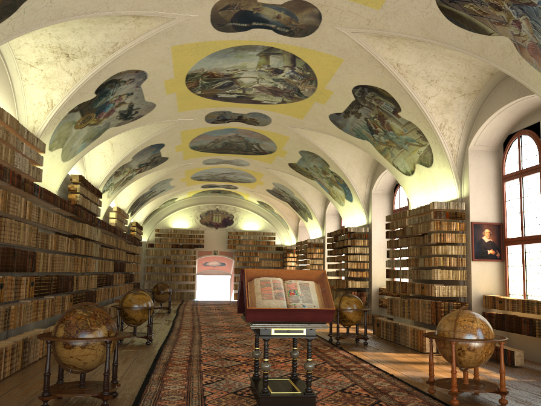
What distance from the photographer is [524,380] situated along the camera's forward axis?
1007 cm

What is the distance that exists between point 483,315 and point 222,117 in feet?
36.0

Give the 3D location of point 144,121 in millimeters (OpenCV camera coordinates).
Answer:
(-4145, -2656, 17622)

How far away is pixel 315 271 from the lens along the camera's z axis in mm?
8124

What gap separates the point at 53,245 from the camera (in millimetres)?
13678

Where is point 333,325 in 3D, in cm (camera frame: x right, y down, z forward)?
(240, 466, 2041)

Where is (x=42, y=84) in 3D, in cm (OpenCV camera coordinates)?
(-524, -271, 1233)

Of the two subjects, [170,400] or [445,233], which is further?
[445,233]

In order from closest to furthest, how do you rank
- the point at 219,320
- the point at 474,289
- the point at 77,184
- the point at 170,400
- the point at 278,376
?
1. the point at 170,400
2. the point at 278,376
3. the point at 474,289
4. the point at 77,184
5. the point at 219,320

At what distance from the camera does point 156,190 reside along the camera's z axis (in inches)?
1205

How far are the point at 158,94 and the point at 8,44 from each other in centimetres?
493

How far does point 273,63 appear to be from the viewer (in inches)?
565

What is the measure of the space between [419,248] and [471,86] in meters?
4.42

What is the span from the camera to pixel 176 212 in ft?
126

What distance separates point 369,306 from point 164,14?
573 inches

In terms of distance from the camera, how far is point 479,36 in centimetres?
1014

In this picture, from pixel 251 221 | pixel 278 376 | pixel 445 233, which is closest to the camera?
pixel 278 376

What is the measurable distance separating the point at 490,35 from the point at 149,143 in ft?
44.6

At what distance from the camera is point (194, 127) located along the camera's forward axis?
20.3 meters

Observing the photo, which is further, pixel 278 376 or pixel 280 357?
pixel 280 357

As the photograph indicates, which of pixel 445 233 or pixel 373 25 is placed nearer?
pixel 373 25

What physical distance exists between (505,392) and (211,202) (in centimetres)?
3183

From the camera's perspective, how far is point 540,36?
915 centimetres
